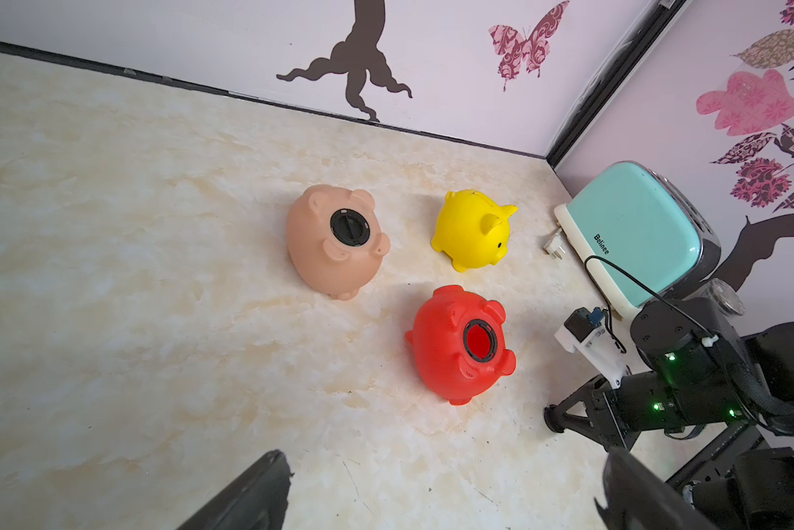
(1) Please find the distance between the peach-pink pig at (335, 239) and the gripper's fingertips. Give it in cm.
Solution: Roughly 28 centimeters
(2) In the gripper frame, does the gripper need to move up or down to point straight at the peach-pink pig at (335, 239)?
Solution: Down
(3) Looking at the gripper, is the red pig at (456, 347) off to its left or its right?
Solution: Right
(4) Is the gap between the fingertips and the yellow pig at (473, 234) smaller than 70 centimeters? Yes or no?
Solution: Yes
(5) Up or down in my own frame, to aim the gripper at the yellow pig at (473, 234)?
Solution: Down
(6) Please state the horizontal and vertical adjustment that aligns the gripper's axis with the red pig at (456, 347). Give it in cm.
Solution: Right 1 centimeter, down 11 centimeters
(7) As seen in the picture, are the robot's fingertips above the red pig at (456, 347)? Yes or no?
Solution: No
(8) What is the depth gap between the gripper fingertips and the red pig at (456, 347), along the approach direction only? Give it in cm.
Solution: Roughly 20 centimeters
